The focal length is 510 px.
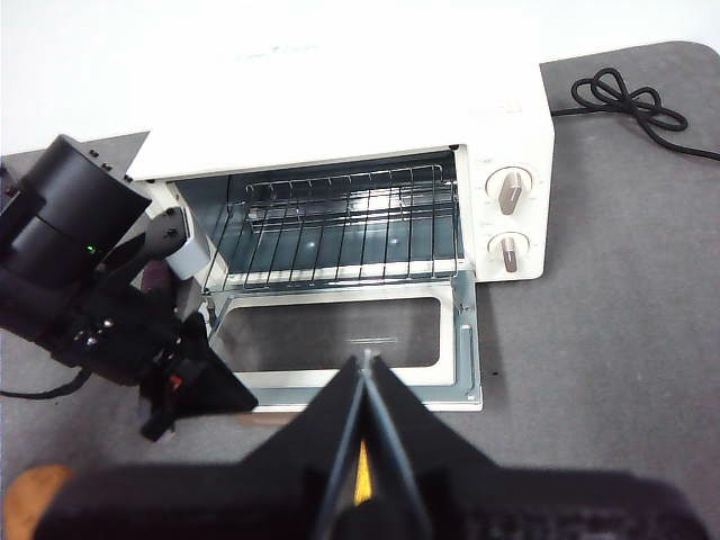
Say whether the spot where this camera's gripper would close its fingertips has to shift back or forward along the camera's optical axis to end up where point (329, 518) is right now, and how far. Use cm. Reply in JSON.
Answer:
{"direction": "back", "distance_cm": 5.5}

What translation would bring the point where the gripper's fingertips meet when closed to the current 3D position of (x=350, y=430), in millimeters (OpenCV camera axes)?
(-3, 5, -38)

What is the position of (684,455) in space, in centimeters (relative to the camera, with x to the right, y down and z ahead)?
(24.9, 14.8, 40.1)

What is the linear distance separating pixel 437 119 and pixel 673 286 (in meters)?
0.296

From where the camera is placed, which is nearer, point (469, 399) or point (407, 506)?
point (407, 506)

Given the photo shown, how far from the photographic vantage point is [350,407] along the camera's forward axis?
9.9 centimetres

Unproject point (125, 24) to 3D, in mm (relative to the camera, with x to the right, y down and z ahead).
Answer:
(-359, -360, 750)

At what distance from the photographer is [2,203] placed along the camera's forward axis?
11.48 inches

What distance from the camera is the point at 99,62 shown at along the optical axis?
79.6cm

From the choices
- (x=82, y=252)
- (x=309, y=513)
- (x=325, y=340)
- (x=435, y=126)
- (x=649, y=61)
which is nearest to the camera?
(x=309, y=513)

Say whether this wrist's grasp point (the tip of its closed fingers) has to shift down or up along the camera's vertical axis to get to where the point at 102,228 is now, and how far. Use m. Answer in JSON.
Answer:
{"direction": "up", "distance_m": 0.050}

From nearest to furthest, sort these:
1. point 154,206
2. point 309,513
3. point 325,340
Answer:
point 309,513 → point 154,206 → point 325,340

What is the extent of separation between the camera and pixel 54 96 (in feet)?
2.768

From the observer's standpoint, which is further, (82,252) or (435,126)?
(435,126)

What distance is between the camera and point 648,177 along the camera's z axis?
0.601m

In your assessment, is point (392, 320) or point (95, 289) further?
point (392, 320)

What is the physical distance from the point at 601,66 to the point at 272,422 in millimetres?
685

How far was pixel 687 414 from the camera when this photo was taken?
0.420m

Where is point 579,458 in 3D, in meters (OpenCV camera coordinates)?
(0.171, 0.155, 0.415)

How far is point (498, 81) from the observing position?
1.387 feet

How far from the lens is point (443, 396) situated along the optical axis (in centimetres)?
41.6

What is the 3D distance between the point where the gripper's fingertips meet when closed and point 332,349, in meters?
0.399

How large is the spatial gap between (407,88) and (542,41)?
44.8 centimetres

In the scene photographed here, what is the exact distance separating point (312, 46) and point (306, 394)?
13.90 inches

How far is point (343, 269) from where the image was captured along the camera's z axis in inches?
20.81

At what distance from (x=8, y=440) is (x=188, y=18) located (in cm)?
59.6

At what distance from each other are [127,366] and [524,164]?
32.4 cm
